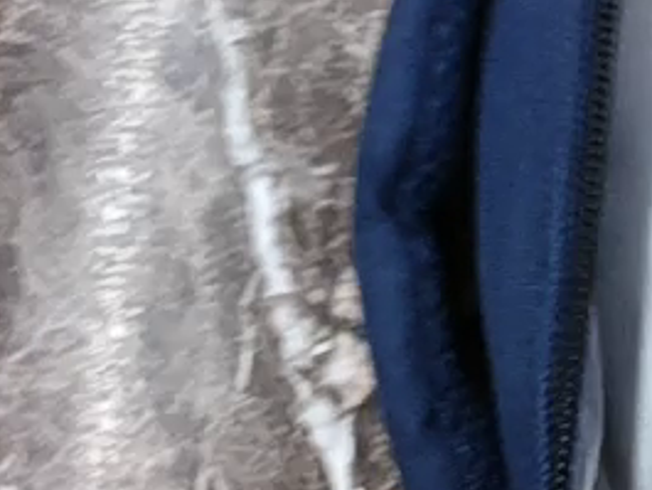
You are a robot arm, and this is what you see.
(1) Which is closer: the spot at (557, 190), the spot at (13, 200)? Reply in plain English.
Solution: Of the spot at (557, 190) and the spot at (13, 200), the shallower in depth is the spot at (557, 190).
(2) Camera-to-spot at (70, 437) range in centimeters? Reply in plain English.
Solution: The camera sees the spot at (70, 437) at a depth of 16.9 centimeters.
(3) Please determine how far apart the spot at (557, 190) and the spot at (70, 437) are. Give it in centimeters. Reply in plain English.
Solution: From the spot at (557, 190) to the spot at (70, 437) it is 11.6 centimeters.
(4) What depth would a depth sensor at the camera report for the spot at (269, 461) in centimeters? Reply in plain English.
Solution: In camera coordinates, the spot at (269, 461) has a depth of 16.7 centimeters.
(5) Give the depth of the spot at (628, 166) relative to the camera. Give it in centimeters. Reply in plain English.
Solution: By my estimate, the spot at (628, 166) is 15.3 centimeters from the camera.
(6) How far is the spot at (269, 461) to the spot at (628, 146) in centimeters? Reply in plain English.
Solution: The spot at (269, 461) and the spot at (628, 146) sit about 9.4 centimeters from each other.
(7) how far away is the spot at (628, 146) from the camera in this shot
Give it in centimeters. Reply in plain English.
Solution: The camera sees the spot at (628, 146) at a depth of 15.3 centimeters.
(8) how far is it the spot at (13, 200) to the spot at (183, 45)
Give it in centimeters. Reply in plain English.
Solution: Measured in 3D, the distance from the spot at (13, 200) to the spot at (183, 45) is 4.9 centimeters.
